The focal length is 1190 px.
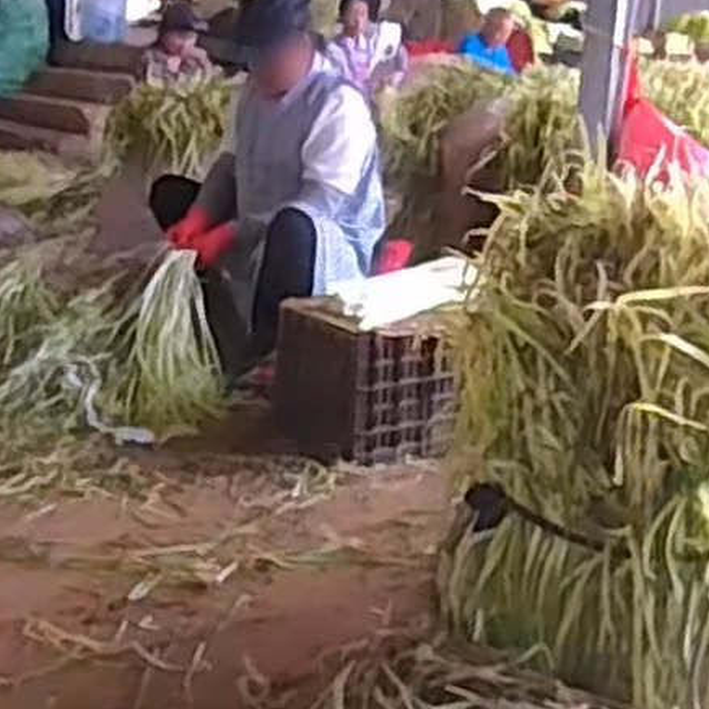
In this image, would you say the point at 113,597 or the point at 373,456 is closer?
the point at 113,597

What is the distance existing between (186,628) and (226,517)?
0.385 m

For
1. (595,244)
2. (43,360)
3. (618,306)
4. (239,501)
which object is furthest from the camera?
(43,360)

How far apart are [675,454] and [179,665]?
0.848m

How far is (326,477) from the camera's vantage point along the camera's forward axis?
93.77 inches

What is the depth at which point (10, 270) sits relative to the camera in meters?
2.871

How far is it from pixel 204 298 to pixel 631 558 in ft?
6.131

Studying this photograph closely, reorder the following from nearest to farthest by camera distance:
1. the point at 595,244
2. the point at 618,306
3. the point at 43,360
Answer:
the point at 618,306, the point at 595,244, the point at 43,360

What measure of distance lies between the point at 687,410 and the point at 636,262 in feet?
0.579

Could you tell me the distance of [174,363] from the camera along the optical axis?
274.9 centimetres

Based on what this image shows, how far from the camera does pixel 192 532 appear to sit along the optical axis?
2.101 meters

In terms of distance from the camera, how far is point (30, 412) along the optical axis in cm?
253.7

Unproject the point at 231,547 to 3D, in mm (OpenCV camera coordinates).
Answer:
(-209, 328, 2064)

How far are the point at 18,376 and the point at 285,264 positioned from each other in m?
0.677

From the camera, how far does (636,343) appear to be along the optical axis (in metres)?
1.162

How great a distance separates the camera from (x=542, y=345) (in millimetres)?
1238

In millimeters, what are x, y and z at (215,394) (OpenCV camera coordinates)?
(-324, 92, 2797)

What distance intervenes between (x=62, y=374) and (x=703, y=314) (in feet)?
5.833

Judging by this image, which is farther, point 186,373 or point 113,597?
point 186,373

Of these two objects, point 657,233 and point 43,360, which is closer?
point 657,233

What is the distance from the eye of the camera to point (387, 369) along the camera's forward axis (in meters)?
2.442

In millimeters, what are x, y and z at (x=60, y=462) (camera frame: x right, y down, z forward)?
(-573, 210, 2360)

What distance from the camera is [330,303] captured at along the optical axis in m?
2.546
